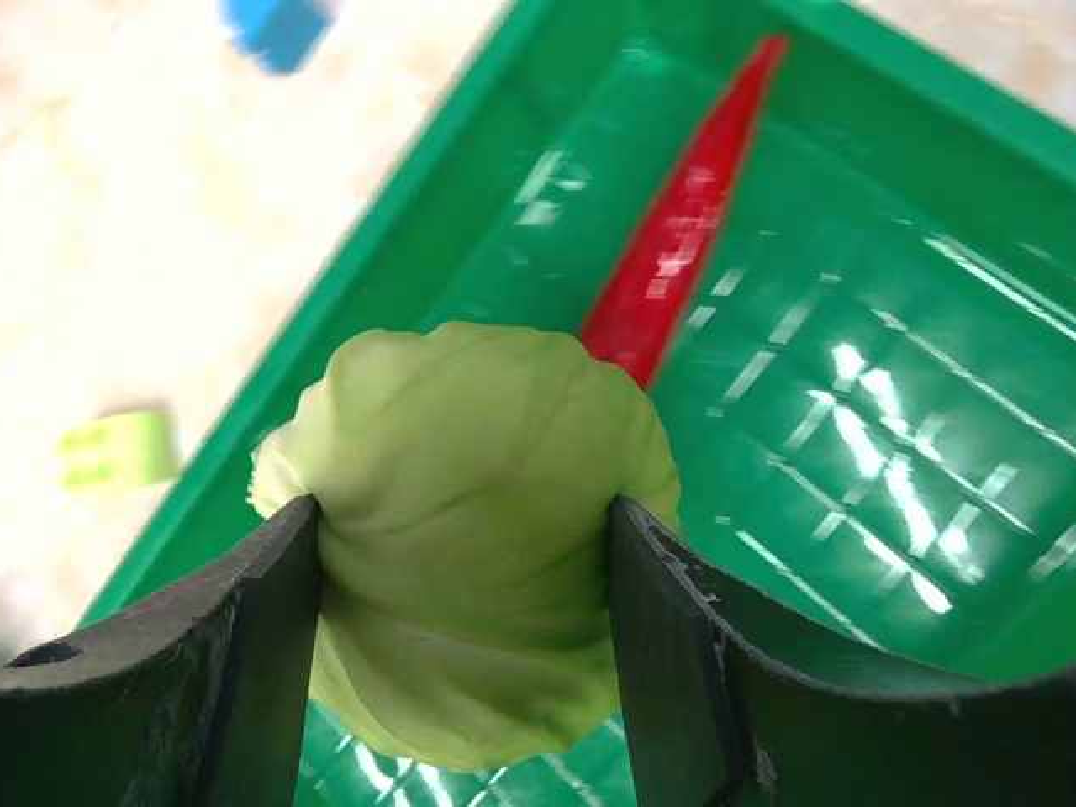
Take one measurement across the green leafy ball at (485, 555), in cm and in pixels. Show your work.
Physical size ≈ 8.5 cm
Edge pixels: (415, 333), (547, 751)
Apparent size = √((547 − 415)² + (751 − 333)²) = 438 px
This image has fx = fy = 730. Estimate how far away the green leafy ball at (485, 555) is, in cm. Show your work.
Depth = focal length × physical size ÷ apparent size = 730 × 8.5 ÷ 438 = 14.2 cm
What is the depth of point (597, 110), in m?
0.268
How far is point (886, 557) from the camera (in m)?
0.237
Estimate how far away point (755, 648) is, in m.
0.073
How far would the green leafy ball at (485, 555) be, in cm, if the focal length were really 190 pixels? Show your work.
Depth = focal length × physical size ÷ apparent size = 190 × 8.5 ÷ 438 = 3.7 cm
